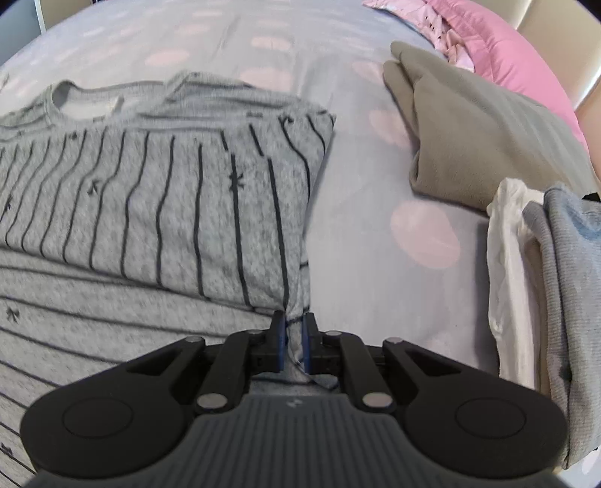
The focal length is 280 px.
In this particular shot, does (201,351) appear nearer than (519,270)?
Yes

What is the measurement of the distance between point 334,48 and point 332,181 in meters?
0.323

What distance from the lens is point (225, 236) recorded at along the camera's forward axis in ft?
0.608

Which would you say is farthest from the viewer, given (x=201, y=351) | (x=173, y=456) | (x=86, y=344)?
(x=86, y=344)

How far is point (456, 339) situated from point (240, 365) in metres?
0.187

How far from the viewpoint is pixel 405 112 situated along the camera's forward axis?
297 mm

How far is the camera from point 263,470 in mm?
38

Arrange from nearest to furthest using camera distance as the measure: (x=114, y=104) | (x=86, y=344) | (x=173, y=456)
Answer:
(x=173, y=456)
(x=86, y=344)
(x=114, y=104)

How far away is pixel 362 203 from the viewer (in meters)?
0.231

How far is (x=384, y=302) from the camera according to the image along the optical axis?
0.195m

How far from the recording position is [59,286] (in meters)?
0.151

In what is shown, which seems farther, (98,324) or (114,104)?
(114,104)

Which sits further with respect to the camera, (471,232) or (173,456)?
(471,232)

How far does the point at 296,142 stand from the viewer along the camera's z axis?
0.775 ft

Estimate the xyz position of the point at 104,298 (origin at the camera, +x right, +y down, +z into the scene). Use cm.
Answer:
(-13.3, 3.1, 15.7)

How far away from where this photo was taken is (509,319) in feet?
0.482

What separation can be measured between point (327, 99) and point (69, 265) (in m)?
0.312

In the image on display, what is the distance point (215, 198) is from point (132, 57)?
36.3 centimetres

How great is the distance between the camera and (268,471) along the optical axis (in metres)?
0.038

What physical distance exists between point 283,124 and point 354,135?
7.7cm

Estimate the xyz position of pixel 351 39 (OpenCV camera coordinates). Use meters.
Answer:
(0.105, -0.419, 0.422)

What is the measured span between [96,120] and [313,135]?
0.791ft

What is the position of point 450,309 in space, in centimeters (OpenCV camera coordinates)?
(12.5, 4.6, 20.0)
